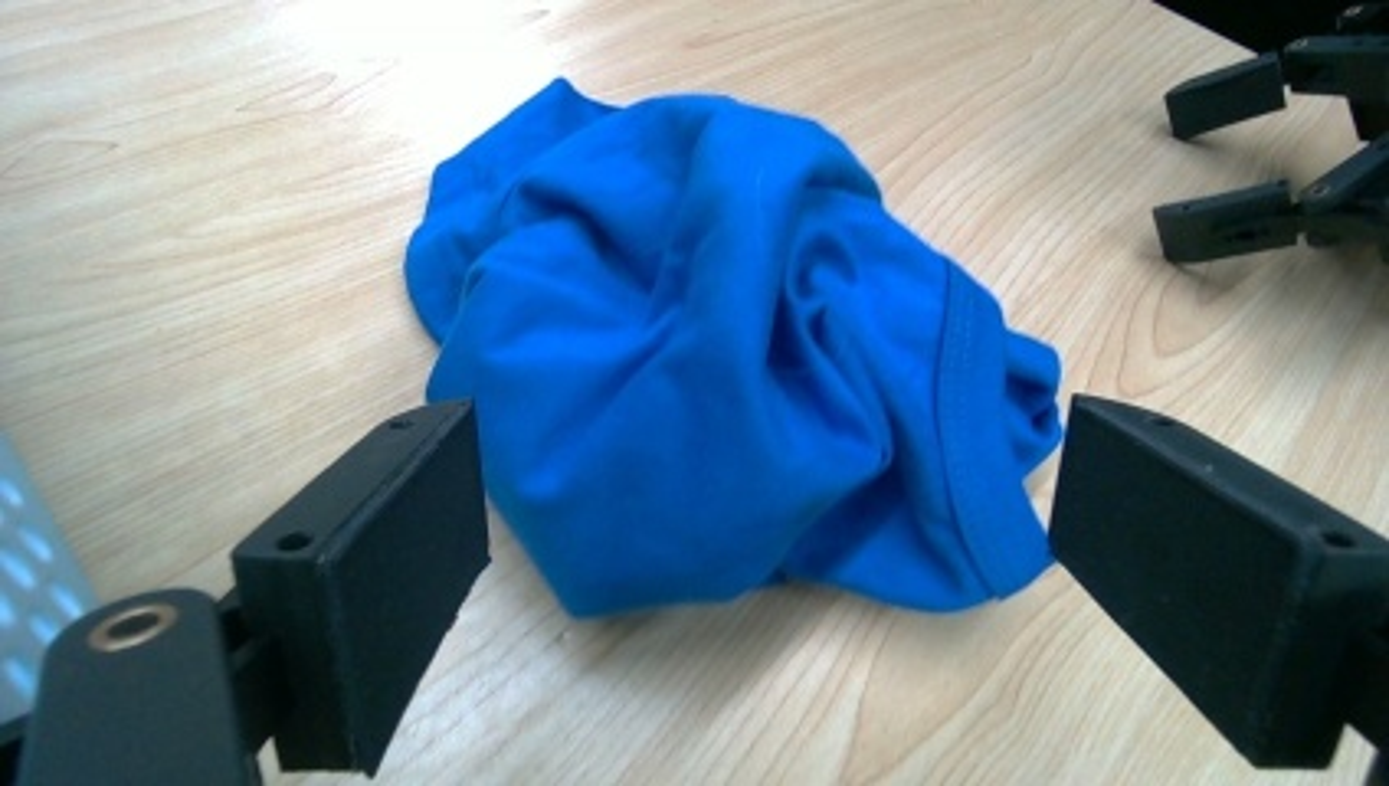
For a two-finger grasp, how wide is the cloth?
roughly 14.7 centimeters

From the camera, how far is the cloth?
12.4 centimeters, roughly.

